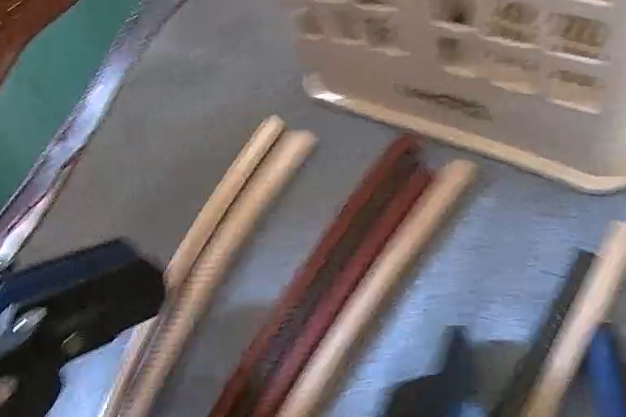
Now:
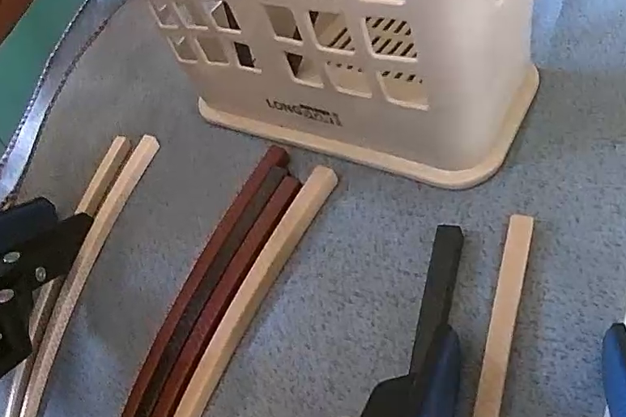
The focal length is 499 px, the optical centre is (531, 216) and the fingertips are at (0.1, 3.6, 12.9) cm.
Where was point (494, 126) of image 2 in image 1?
out of view
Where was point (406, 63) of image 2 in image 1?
[587, 64]
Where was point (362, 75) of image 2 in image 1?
[526, 71]
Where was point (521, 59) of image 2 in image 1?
out of view
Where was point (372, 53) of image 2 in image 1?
[548, 50]
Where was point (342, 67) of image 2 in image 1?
[502, 60]
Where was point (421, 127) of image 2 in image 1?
[581, 130]
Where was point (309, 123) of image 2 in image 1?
[445, 113]
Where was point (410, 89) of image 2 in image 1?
[579, 91]
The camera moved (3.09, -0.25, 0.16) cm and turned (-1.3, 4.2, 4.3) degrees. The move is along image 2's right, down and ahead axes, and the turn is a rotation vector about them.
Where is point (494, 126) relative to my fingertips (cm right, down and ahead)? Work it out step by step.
Match in image 1: out of view, so can't triangulate
Estimated depth ≈ 14.4 cm
Right of the camera = (x - centre x) × depth / focal length = (494 - 531) × 14.4 / 499 = -1.1 cm
Down from the camera = (y - centre y) × depth / focal length = (126 - 216) × 14.4 / 499 = -2.6 cm
Offset = (right, down, depth) - fingertips = (-1.1, -2.6, 14.4) - (0.1, 3.6, 12.9) = (-1.2, -6.2, 1.5) cm
If I closed now, would that point be between the fingertips? no
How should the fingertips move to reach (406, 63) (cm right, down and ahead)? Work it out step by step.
Match in image 1: (587, 64)
Lens distortion: small
Corrected for the turn = (587, 64) rotated by (1.3, -4.2, -4.3) degrees = (539, 50)
Disparity in x = 539 - 406 = 133 px
Pixels from centre = 539 - 531 = 8 px
Depth = (focal length × move right - pixels from centre × move ahead) / disparity = (499 × 3.09 - 8 × 0.16) / 133 = (1541.91 - 1.28) / 133 = 1540.63 / 133 = 11.6 cm
Right of the camera ≈ -3.1 cm
Down from the camera ≈ -3.8 cm
Offset = (right, down, depth) - fingertips = (-3.1, -3.8, 11.6) - (0.1, 3.6, 12.9) = (-3.2, -7.4, -1.3) cm
If I closed now, would that point be between the fingertips? no
